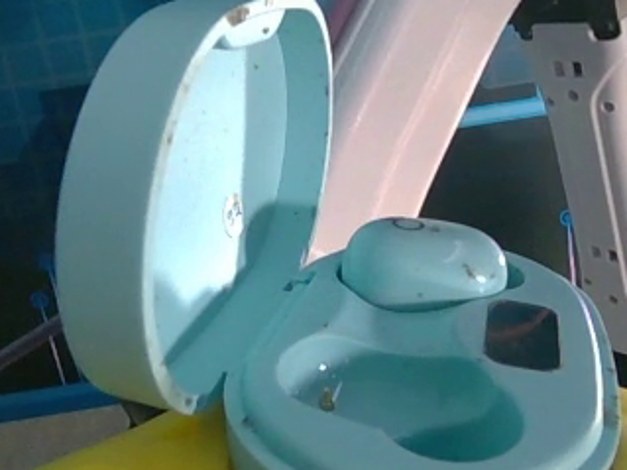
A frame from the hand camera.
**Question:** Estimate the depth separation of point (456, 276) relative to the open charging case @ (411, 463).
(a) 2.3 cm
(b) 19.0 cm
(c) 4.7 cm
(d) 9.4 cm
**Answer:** a

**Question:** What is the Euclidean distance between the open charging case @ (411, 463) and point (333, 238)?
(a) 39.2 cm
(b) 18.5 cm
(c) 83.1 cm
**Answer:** b

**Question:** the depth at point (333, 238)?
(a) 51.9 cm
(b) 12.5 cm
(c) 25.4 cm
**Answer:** c

